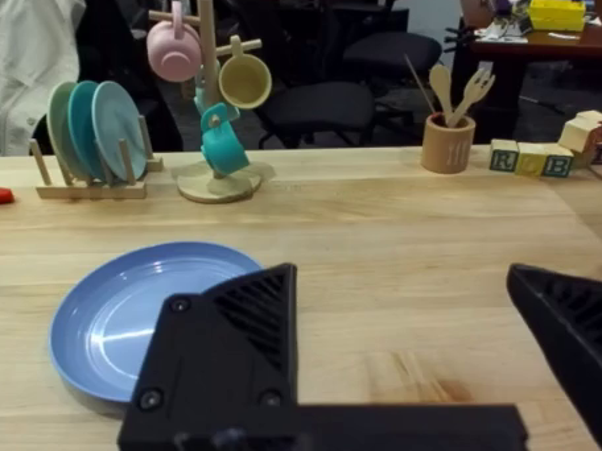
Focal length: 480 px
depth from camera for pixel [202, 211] approx. 55 cm
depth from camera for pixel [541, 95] approx. 303 cm
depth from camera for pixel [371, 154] approx. 66 cm
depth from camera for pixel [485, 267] approx. 46 cm
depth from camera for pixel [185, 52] approx. 46 cm
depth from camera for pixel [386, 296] approx. 43 cm
